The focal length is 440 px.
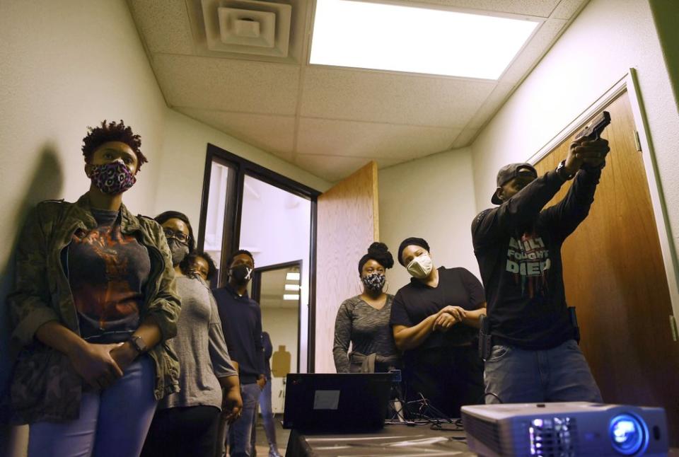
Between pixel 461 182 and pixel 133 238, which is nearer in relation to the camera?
pixel 133 238

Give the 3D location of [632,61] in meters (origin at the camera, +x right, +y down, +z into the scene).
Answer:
(1.21, -0.69, 1.81)

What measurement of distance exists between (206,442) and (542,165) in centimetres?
218

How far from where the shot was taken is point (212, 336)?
168 centimetres

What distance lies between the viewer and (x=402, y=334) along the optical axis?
2.03m

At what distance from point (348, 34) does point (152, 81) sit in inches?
49.0

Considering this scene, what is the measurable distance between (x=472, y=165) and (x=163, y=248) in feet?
9.08

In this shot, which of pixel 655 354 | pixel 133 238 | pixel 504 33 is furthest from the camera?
pixel 504 33

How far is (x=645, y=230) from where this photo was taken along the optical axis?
171 cm

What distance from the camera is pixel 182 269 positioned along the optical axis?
180cm

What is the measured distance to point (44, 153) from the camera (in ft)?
4.71

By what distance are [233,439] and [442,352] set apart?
118 cm

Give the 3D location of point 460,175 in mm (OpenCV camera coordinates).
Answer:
(1001, -441, 3611)

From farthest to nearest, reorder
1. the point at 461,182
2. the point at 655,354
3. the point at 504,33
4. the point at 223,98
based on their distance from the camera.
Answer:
the point at 461,182 > the point at 223,98 > the point at 504,33 > the point at 655,354

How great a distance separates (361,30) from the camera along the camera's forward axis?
239 cm

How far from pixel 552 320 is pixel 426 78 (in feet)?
6.05

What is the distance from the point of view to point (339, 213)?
12.4 feet

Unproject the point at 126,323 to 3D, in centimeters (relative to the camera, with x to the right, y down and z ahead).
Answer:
(-60, 27, 122)

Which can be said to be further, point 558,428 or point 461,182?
point 461,182

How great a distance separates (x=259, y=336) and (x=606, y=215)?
1.93m

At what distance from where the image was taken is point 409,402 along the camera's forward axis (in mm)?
1621

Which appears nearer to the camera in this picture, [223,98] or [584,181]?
[584,181]

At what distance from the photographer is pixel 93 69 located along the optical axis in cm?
182
